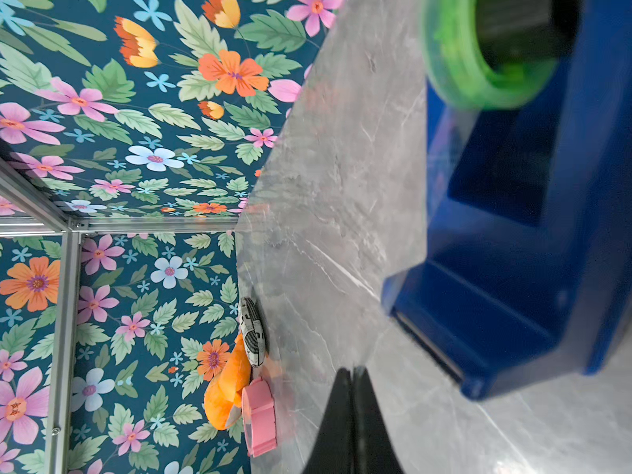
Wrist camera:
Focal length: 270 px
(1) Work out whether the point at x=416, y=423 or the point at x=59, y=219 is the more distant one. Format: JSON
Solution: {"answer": "point at x=59, y=219"}
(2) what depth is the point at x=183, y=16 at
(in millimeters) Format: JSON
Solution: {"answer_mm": 287}
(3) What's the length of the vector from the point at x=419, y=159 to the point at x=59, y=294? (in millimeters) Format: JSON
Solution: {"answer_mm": 882}
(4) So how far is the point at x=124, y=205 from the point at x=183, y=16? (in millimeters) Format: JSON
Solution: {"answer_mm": 563}
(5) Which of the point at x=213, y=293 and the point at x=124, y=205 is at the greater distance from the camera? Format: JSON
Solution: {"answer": "point at x=213, y=293"}
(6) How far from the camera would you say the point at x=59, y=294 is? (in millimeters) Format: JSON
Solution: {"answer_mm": 707}
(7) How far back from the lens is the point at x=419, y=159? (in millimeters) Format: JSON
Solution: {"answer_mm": 168}
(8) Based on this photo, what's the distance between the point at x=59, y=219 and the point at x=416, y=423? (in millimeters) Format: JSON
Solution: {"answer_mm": 849}
